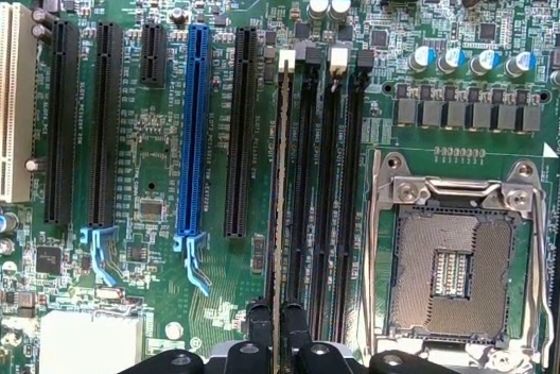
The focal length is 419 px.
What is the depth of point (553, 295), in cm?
17.9
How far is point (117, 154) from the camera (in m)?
0.191
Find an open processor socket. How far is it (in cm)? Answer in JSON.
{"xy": [455, 270], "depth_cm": 18.1}
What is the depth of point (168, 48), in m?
0.188
